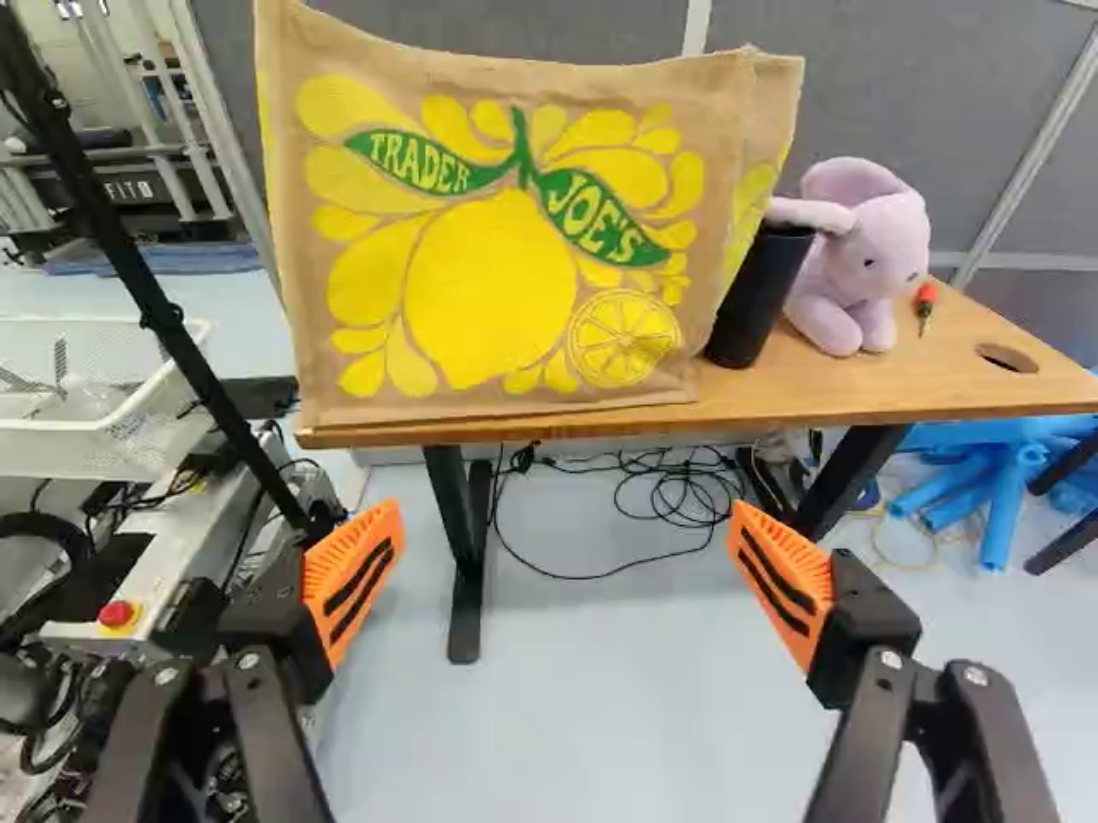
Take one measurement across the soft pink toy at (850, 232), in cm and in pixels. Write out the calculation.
True size ~ 26.9 cm
Opposite edges: (836, 158), (873, 352)
Size in the image = sqrt((873 - 836)**2 + (352 - 158)**2) = 197 px
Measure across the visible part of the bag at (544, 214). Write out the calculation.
True size ~ 42.8 cm
Opposite edges: (271, 214), (760, 214)
Size in the image = 760 - 271 = 489 px
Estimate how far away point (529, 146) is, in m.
0.379
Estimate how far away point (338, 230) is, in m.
0.359
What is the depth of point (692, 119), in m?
0.342
